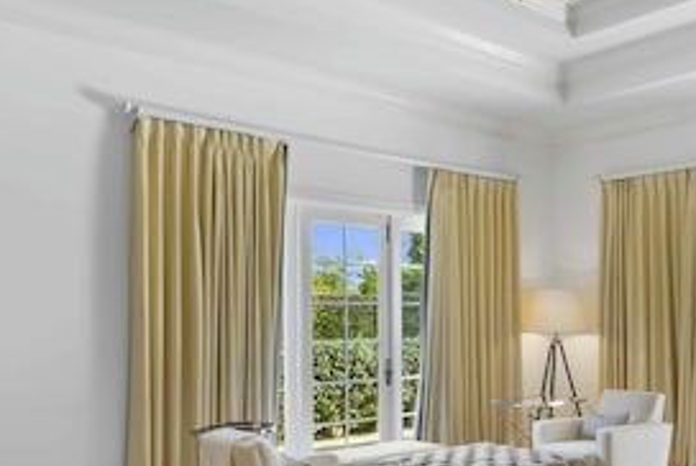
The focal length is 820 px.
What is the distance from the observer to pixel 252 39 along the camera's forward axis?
5299 millimetres

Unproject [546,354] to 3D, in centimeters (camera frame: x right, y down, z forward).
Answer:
(176, 107, 707)

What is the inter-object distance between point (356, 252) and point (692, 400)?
110 inches

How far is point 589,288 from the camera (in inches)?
272

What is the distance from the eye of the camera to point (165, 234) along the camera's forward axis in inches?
206

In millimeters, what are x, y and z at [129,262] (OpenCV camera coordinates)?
(-1233, 199, 5220)

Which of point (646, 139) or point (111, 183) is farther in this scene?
point (646, 139)

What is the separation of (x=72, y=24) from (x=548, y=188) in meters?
4.05

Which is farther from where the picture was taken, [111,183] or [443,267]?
[443,267]

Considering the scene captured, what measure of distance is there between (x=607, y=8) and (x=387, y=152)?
1916 millimetres

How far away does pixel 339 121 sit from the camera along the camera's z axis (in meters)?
6.10

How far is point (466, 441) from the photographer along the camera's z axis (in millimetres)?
6329

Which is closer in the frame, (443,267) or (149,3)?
(149,3)

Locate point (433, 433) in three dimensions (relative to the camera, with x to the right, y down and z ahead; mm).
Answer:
(665, 1553, 6236)

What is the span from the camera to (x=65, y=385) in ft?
16.3

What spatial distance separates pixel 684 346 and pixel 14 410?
14.7 ft

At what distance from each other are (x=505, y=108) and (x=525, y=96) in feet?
1.19

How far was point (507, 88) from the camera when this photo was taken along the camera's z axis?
6.05m

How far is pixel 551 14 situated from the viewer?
5322mm

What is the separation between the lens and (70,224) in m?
5.08

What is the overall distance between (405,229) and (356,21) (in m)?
1.90
